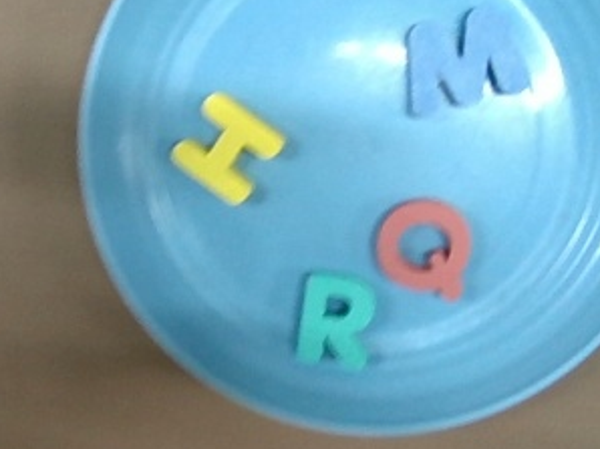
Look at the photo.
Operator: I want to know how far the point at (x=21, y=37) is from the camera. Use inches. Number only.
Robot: 11.2
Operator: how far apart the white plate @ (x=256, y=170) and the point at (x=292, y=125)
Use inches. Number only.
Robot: not found
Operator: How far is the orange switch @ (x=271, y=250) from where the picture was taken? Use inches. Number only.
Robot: not in this picture
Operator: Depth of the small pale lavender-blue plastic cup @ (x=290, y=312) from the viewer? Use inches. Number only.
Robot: small pale lavender-blue plastic cup not visible
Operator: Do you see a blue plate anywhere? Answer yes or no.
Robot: yes
